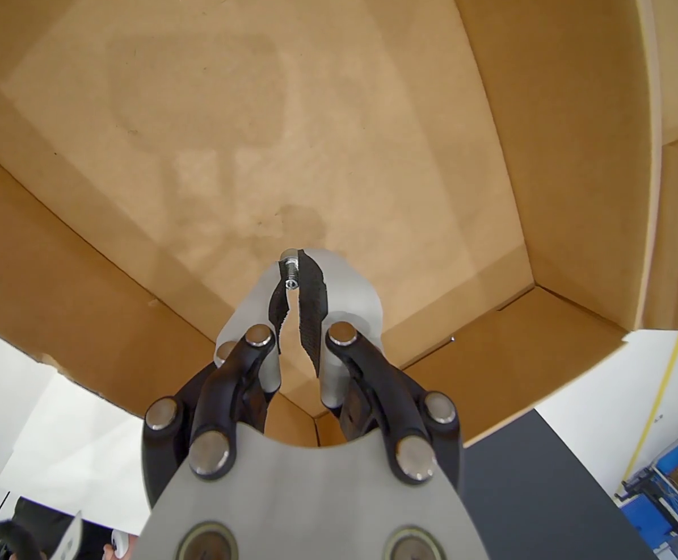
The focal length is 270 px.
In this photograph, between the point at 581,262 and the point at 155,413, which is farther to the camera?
the point at 581,262

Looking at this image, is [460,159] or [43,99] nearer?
[43,99]

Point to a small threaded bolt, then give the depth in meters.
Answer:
(290,268), 0.124 meters

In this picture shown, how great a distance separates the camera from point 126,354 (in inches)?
4.25

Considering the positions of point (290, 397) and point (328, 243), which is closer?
point (328, 243)

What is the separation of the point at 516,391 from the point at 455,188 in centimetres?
12.7

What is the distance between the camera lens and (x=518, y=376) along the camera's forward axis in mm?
175

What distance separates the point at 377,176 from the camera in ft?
0.461

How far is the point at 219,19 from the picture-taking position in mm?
93

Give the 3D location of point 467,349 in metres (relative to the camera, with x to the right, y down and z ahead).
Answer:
(0.090, 0.050, 0.202)

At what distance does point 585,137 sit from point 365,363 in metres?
0.128

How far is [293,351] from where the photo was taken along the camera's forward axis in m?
0.186

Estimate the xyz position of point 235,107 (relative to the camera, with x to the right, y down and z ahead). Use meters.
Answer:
(-0.046, -0.075, 0.110)

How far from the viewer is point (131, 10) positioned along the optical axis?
0.084 metres

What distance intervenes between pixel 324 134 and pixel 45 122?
11.7 centimetres

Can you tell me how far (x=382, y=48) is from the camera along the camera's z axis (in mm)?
113

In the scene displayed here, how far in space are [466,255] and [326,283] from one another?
0.117 meters

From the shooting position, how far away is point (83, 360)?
0.091 metres
